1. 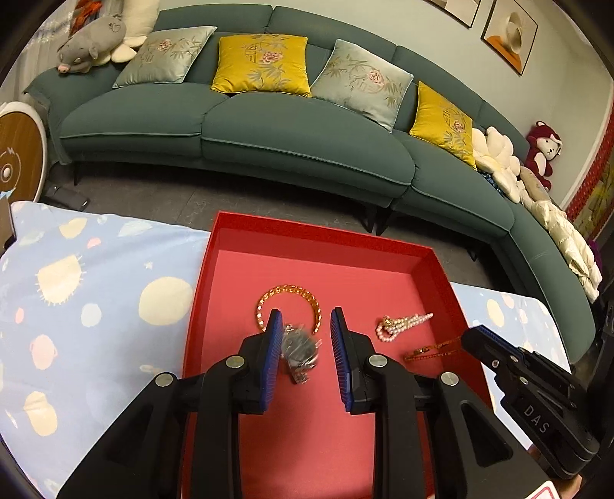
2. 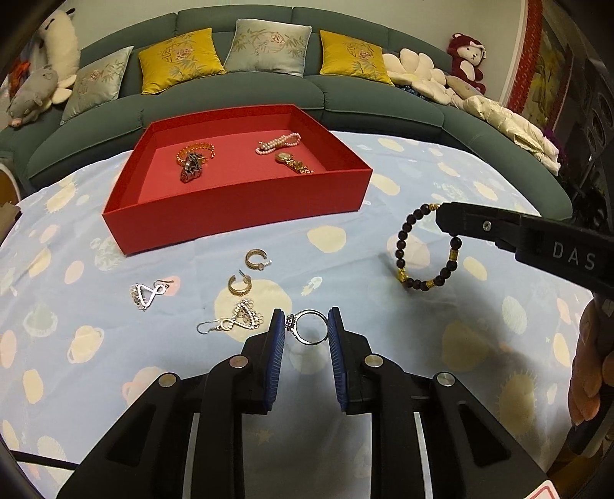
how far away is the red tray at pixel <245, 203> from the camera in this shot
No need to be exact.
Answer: Estimated at 18cm.
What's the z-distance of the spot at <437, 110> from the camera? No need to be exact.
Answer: The depth is 94cm.
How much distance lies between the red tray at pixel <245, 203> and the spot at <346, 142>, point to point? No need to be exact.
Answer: About 25cm apart.
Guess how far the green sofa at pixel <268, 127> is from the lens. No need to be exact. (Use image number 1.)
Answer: 61cm from the camera.
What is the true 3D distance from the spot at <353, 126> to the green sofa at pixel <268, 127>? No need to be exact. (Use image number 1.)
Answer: Roughly 31cm in a straight line.
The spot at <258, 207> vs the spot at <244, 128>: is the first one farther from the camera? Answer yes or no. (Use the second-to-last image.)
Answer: yes
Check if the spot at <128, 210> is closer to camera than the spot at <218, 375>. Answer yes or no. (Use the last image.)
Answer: no
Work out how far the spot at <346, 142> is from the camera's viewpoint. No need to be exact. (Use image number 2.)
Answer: Depth: 36cm.
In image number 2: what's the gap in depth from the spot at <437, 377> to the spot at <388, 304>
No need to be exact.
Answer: 11cm.
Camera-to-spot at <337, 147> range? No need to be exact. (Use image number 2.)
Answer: Close to 25cm.
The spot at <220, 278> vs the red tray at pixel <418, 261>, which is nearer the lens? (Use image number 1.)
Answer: Going with the spot at <220, 278>.
